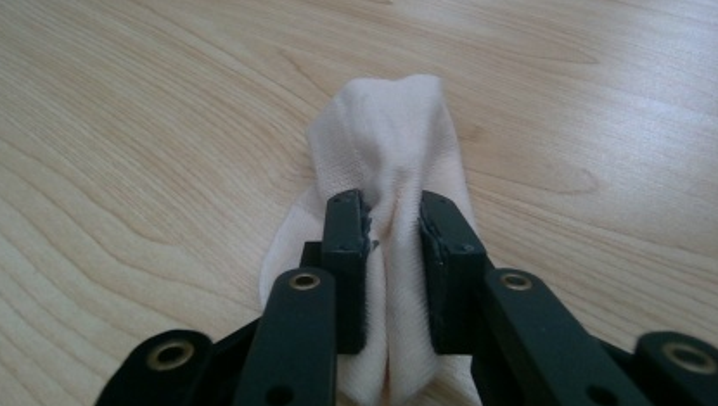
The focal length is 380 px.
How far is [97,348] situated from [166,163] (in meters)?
0.066

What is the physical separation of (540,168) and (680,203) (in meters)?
0.042

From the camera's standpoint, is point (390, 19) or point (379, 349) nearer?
point (379, 349)

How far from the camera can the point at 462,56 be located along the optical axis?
0.162 meters

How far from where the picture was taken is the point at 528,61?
0.516ft

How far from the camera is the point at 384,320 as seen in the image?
3.29 inches

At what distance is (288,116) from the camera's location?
5.84 inches

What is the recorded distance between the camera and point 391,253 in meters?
0.088

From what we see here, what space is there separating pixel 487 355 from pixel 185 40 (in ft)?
0.615

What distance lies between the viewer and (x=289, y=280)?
6.9 cm

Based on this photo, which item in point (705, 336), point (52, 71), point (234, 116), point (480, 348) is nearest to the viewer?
point (480, 348)

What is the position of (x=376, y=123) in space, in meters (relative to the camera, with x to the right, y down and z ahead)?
(0.005, -0.021, 0.100)

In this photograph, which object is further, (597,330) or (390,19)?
(390,19)

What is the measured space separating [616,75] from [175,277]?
0.179 meters

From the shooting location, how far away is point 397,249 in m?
0.088

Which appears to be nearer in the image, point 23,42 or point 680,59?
point 680,59

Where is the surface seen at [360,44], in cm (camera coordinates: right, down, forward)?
(0.1, -7.2, 17.0)

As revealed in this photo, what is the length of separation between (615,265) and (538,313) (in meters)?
0.064

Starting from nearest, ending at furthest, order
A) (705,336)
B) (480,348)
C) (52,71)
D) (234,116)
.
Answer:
(480,348) → (705,336) → (234,116) → (52,71)

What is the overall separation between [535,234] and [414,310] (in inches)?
2.15

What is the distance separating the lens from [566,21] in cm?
17.0

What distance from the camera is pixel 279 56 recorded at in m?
0.169

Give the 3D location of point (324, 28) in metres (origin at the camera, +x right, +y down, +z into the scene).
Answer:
(-0.016, -0.083, 0.179)
